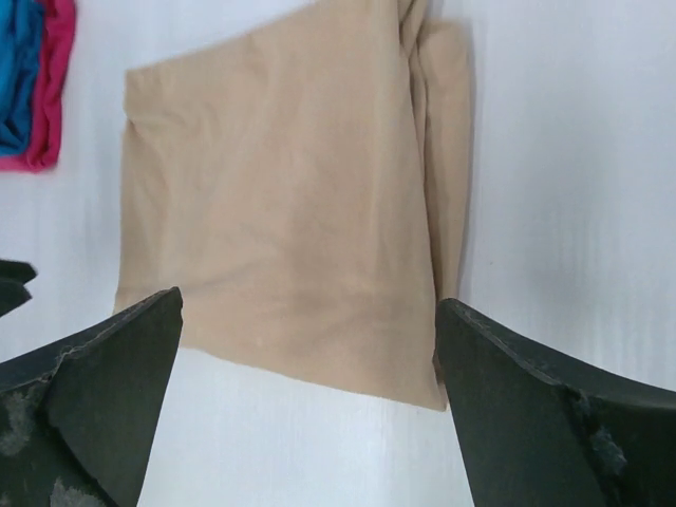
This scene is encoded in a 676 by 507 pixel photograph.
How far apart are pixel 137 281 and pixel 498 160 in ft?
0.938

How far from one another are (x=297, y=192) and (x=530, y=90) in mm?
142

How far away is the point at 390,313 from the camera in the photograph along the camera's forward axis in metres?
0.239

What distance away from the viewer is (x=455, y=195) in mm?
237

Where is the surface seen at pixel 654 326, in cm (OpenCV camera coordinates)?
(12.9, 3.0, 19.2)

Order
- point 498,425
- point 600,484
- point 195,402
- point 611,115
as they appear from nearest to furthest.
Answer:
point 600,484 < point 498,425 < point 611,115 < point 195,402

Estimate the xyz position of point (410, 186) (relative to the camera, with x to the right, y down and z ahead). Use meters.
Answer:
(0.036, -0.033, 0.230)

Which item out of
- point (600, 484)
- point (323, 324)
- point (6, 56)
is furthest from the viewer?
point (6, 56)

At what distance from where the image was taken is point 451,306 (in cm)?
13.6

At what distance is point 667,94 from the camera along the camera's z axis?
191 mm

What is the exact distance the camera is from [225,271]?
30.9 cm

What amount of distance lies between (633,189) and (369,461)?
0.194 meters

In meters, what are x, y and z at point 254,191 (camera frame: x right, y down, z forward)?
(-0.058, -0.042, 0.309)

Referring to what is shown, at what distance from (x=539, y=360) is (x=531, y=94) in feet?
0.550

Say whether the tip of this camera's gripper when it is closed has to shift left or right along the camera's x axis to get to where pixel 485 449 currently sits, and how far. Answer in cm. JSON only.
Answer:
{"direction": "right", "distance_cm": 4.5}

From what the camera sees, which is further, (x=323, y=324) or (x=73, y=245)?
(x=73, y=245)

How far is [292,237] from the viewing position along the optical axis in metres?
0.287

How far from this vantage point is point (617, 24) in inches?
7.92

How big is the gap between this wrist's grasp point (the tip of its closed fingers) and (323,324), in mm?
118

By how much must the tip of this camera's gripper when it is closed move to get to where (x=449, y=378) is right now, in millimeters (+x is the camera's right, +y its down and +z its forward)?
(43, 20, -12)

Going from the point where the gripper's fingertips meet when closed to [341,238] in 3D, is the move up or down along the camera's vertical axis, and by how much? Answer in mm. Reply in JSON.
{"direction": "up", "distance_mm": 26}

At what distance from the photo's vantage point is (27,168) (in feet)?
1.631

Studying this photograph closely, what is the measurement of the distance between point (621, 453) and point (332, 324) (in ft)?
0.670

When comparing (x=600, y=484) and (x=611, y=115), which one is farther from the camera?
(x=611, y=115)

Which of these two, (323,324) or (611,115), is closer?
(611,115)

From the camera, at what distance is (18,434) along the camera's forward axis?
6.6 centimetres

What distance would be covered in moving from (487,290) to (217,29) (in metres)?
0.282
